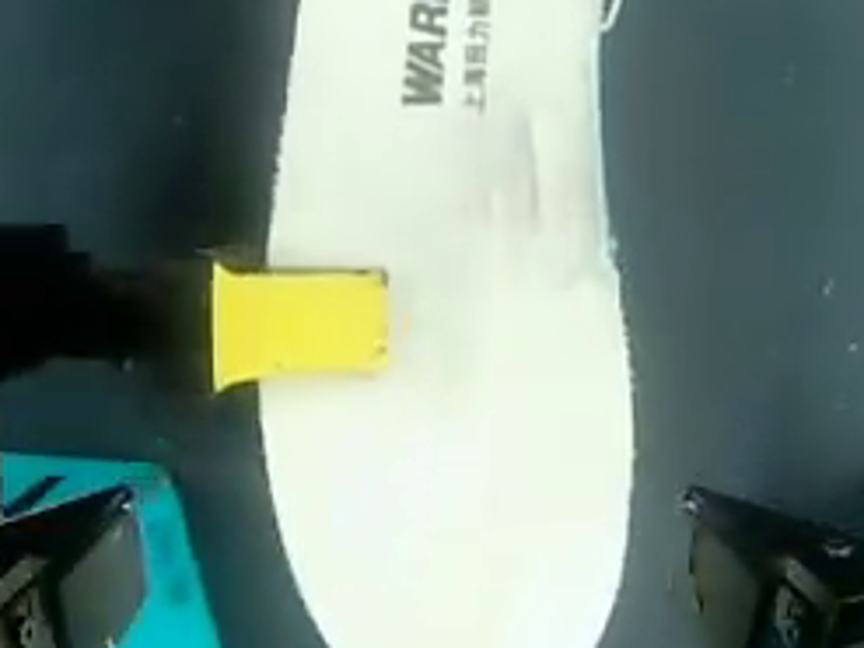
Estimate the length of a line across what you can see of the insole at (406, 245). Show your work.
True span ≈ 7.2 cm
Edge pixels: (270, 254), (605, 234)
Span in the image = √((605 - 270)² + (254 - 234)²) = 336 px
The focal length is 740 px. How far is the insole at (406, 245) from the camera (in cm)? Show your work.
Distance = focal length · true span / span in the image = 740 · 7.2 / 336 = 15.9 cm
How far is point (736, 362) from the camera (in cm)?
31.0
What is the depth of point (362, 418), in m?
0.160
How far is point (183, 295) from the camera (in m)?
0.138
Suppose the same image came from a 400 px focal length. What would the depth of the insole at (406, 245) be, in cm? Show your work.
Distance = focal length · true span / span in the image = 400 · 7.2 / 336 = 8.6 cm
